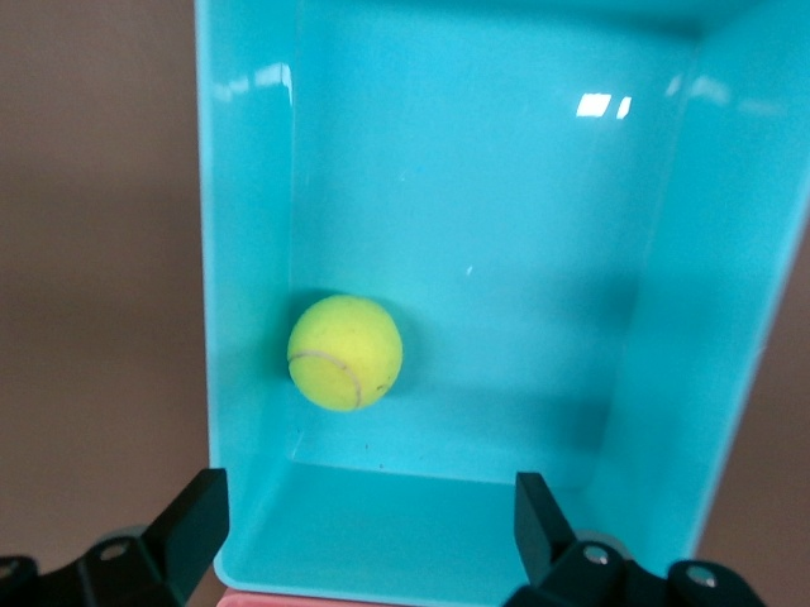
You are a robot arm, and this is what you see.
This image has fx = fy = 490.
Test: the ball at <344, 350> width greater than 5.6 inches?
no
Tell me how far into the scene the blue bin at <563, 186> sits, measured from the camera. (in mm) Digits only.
259
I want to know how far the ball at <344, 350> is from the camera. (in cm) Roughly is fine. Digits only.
24
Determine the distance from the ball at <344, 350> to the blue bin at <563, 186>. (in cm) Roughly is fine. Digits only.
14
